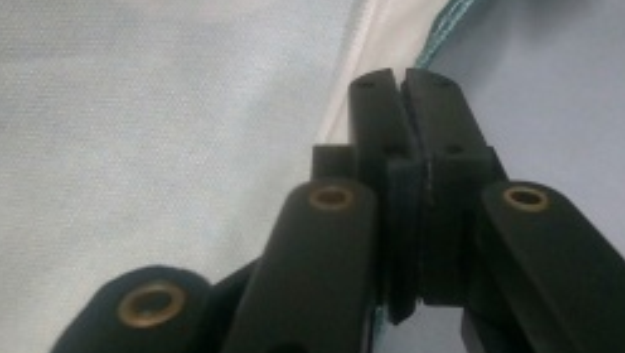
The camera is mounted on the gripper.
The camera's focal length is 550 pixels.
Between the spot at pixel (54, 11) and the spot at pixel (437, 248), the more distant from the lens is the spot at pixel (54, 11).
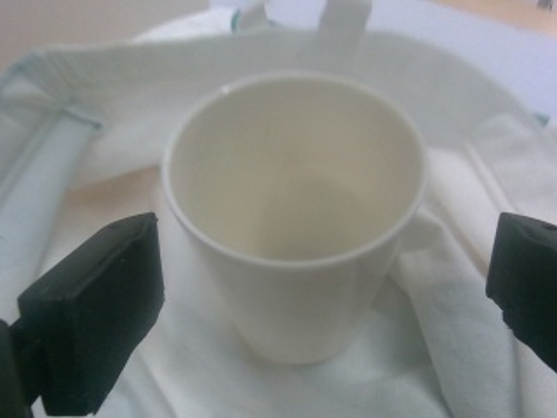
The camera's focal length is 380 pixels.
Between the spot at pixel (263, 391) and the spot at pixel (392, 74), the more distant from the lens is the spot at pixel (392, 74).
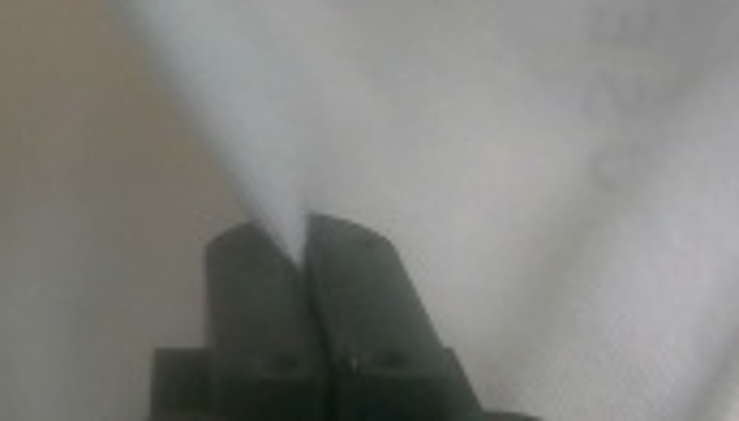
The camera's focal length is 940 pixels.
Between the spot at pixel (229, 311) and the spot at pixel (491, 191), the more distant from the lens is the spot at pixel (491, 191).
